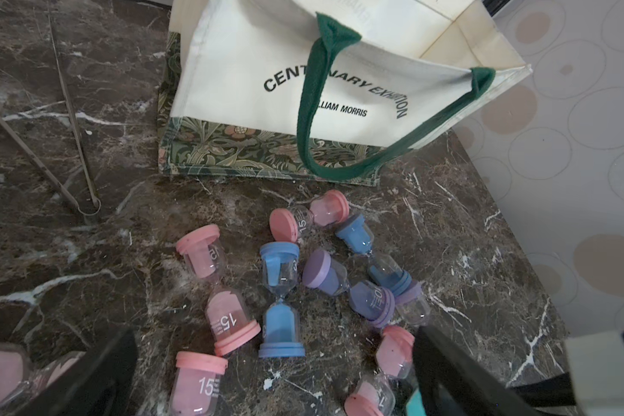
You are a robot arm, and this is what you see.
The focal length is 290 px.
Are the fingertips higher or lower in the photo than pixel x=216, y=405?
Higher

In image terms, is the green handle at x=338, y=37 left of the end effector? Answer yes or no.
No

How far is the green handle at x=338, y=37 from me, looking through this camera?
Approx. 184 mm

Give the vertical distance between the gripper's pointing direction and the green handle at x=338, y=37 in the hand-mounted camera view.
80 mm up

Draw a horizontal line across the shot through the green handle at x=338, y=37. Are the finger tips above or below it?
Below

